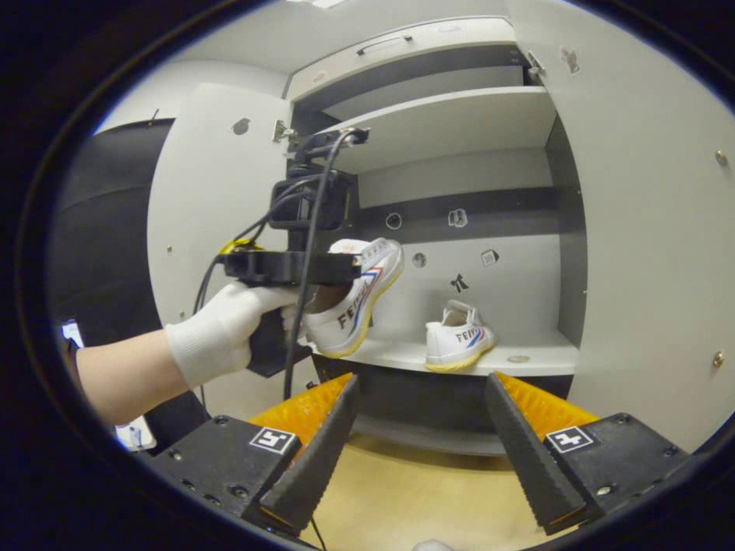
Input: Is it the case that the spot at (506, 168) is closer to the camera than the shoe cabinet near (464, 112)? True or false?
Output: false
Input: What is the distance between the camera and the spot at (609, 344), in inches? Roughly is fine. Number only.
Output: 5
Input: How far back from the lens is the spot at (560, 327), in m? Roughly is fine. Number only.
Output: 0.42
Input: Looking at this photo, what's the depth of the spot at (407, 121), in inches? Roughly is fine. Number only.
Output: 14
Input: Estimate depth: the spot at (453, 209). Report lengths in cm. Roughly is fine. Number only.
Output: 55
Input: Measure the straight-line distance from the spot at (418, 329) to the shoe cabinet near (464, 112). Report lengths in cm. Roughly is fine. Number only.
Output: 57
